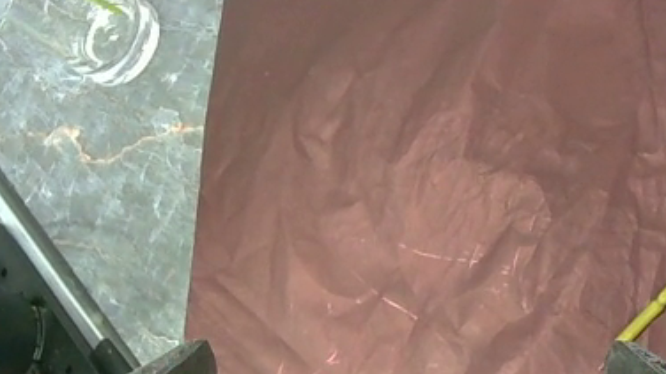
If the camera had to face away from the wrapping at x=519, y=61, which way would it rotate, left or right? Answer: left
Turn this photo upside down. Is the gripper then to the left or right of the wrapping at x=519, y=61? Answer: right
